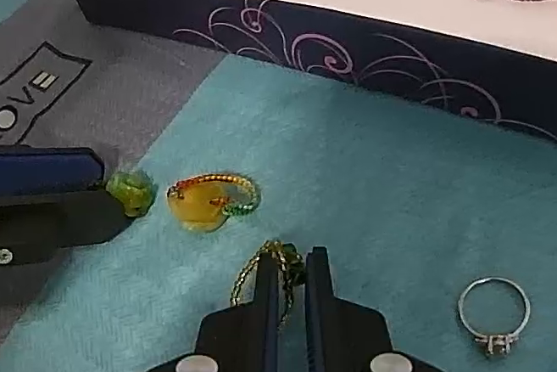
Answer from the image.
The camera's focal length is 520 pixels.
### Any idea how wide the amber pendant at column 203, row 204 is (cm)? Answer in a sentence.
The true width of the amber pendant at column 203, row 204 is 1.6 centimeters.

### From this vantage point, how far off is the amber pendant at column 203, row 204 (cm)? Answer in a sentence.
Relative to the camera, the amber pendant at column 203, row 204 sits at a depth of 14.6 centimeters.

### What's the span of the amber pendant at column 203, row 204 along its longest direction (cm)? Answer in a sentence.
Taking its longest dimension, the amber pendant at column 203, row 204 measures about 2.7 centimeters.

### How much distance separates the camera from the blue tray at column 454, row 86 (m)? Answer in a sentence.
The estimated depth of the blue tray at column 454, row 86 from the camera is 0.149 meters.

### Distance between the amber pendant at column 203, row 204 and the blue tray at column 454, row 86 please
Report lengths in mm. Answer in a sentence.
The 3D distance between the amber pendant at column 203, row 204 and the blue tray at column 454, row 86 comes to 81 millimeters.

